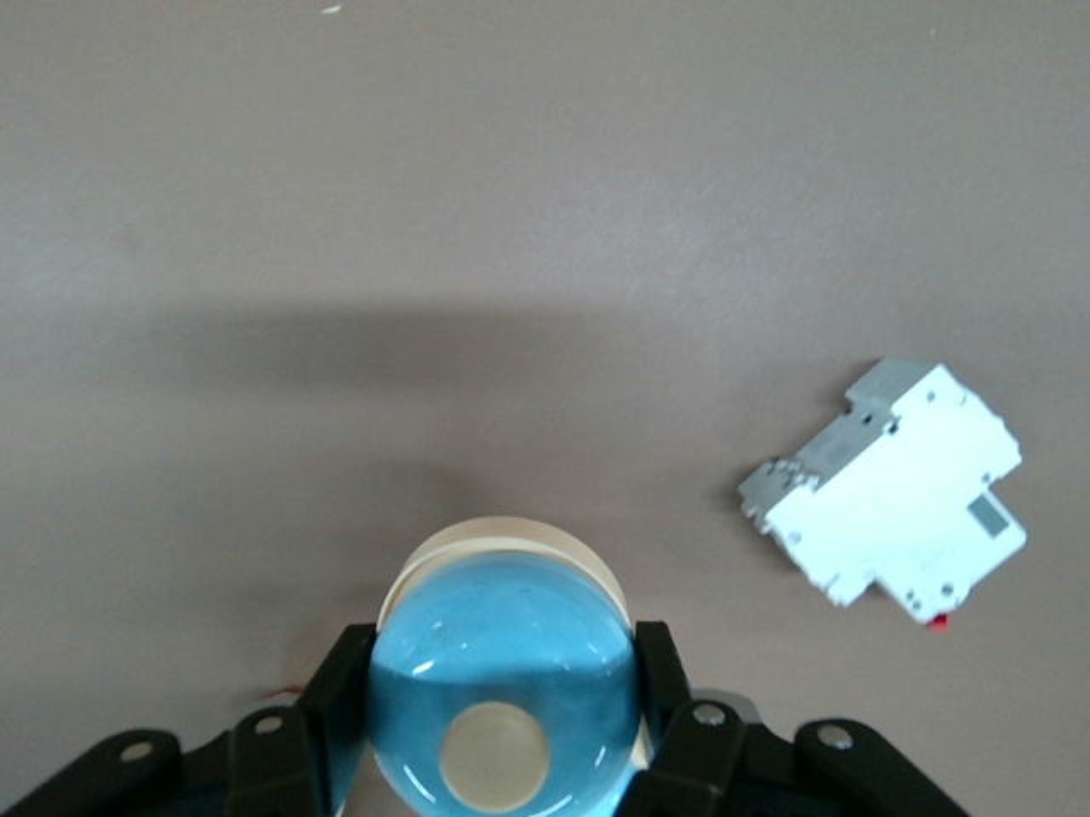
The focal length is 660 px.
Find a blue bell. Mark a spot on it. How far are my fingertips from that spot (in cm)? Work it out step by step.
Where the fingertips would meet: at (505, 651), depth ≈ 16.4 cm
Blue bell: at (498, 690), depth ≈ 12.3 cm
Ahead = object depth - fingertip depth = 12.3 - 16.4 = -4.1 cm
Right of the fingertips ≈ 0.1 cm
Down from the fingertips ≈ -0.7 cm
Straight-line distance = √(ahead² + right² + down²) = √((-4.1)² + 0.1² + (-0.7)²) = 4.2 cm
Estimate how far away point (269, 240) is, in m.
0.234
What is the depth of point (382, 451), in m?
0.246
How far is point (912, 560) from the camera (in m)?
0.214
